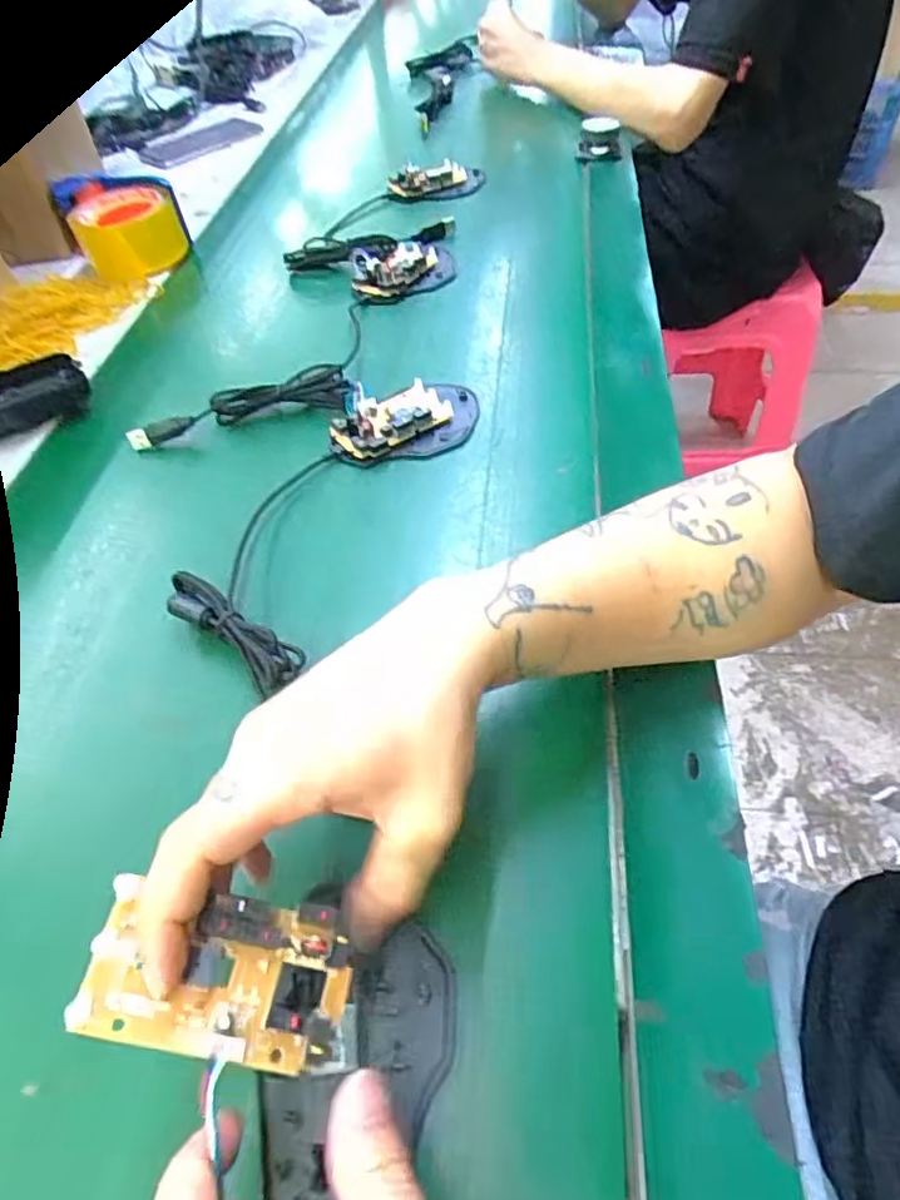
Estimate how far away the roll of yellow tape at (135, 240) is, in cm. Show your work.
Endpoints: (81, 251), (178, 213)
Actual span ≈ 11.1 cm
Span in the image = √((178 - 81)² + (251 - 213)²) = 104 px
Focal length ≈ 710 px
Depth = focal length × actual span / span in the image = 710 × 11.1 / 104 = 75.8 cm
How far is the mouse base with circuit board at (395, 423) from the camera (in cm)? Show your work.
Endpoints: (328, 431), (480, 412)
Actual span ≈ 10.8 cm
Span in the image = √((480 - 328)² + (431 - 412)²) = 153 px
Depth = focal length × actual span / span in the image = 710 × 10.8 / 153 = 50.1 cm
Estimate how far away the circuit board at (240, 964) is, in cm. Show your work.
Endpoints: (65, 1008), (352, 1050)
Actual span ≈ 9.1 cm
Span in the image = √((352 - 65)² + (1050 - 1008)²) = 290 px
Depth = focal length × actual span / span in the image = 710 × 9.1 / 290 = 22.3 cm
